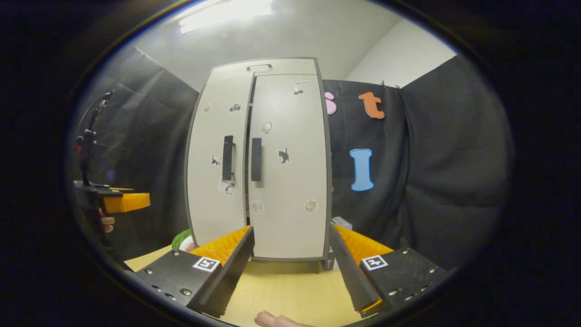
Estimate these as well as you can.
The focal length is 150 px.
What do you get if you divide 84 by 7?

12.

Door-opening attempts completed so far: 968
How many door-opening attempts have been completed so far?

So far, 968 door-opening attempts have been completed.

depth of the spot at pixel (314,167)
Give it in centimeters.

Depth: 43.9 cm.

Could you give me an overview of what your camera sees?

A pale two-door cabinet with dark handles and small stickers stands in front of you on a light wooden-looking surface. Black fabric hangs on both sides, with some colourful letter shapes on the right. Your two gripper jaws reach in from the bottom, and part of a person's hand shows at the lower edge.

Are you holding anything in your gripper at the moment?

No, your jaws are open and there is nothing between them that you are gripping.

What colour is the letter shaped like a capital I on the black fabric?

Light blue.

